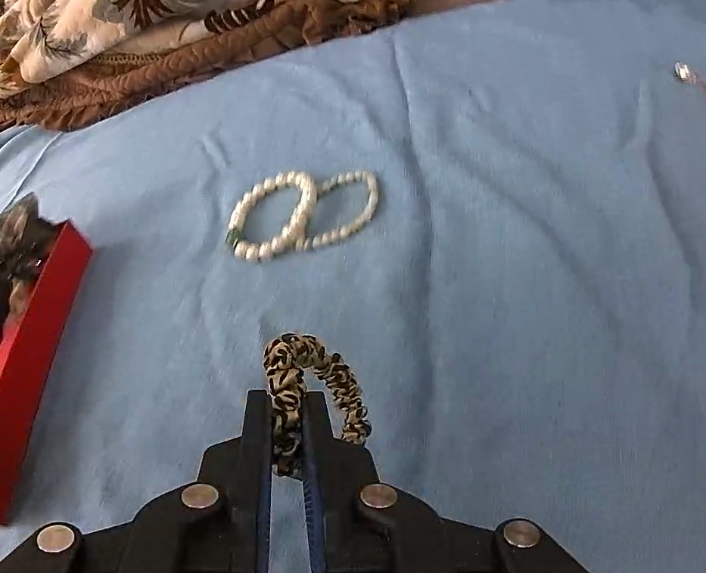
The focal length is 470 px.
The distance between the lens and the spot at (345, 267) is 25.8 cm.
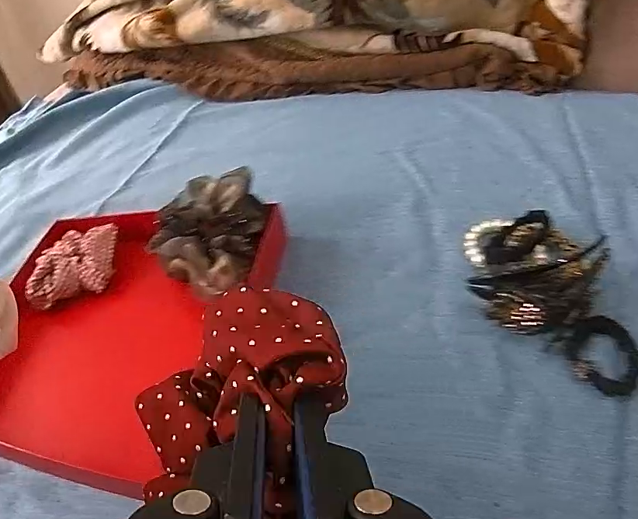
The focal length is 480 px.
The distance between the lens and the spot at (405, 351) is 30.0 cm.
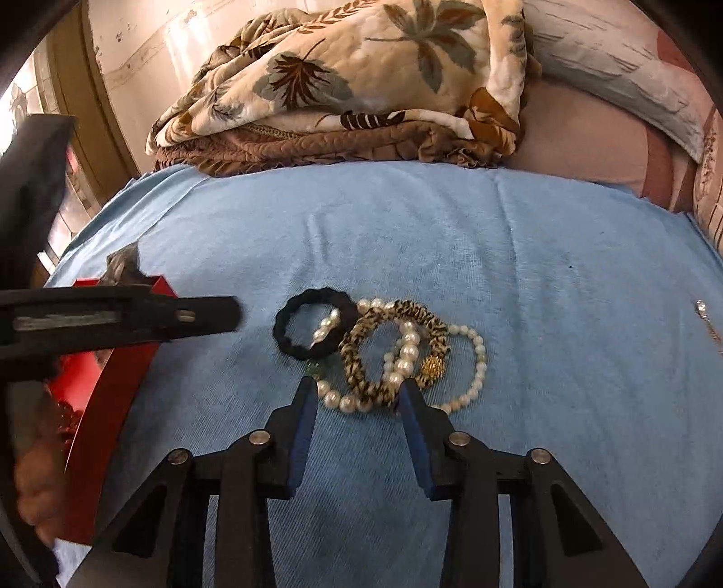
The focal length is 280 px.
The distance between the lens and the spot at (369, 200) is 26.8 cm.
